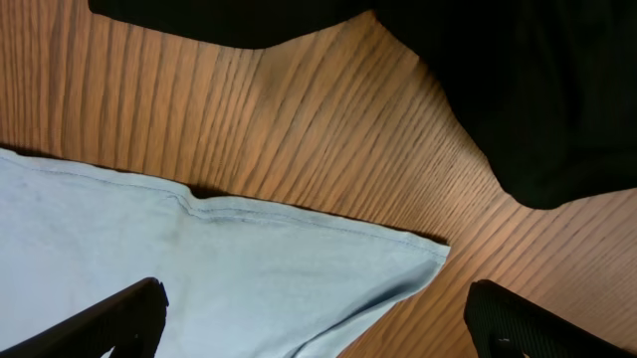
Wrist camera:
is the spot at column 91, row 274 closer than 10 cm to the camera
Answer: no
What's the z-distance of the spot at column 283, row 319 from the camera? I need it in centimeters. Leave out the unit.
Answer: 27.3
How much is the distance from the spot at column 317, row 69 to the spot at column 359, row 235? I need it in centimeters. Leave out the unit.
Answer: 11.6
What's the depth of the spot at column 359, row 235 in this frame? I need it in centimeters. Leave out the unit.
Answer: 22.8
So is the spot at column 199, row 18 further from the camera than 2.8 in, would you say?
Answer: yes
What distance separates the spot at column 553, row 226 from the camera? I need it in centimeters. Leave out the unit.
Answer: 21.9
